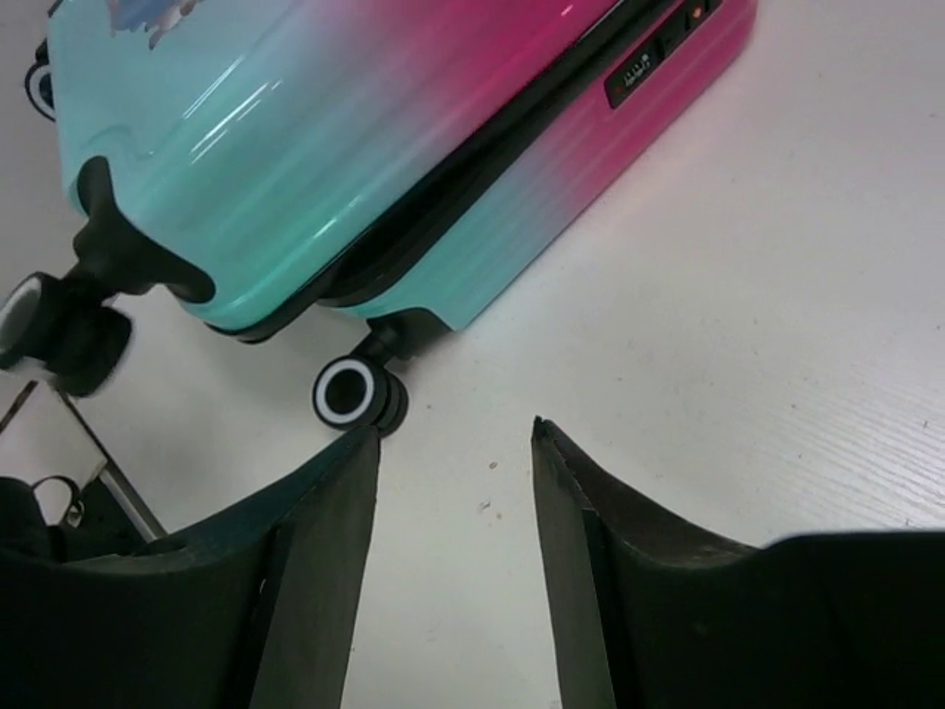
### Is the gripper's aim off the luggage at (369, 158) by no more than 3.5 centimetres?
no

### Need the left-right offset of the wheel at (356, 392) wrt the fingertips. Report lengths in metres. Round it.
left 0.08 metres

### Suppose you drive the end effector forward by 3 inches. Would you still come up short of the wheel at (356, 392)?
yes

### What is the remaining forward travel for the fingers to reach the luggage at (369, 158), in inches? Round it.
7 inches

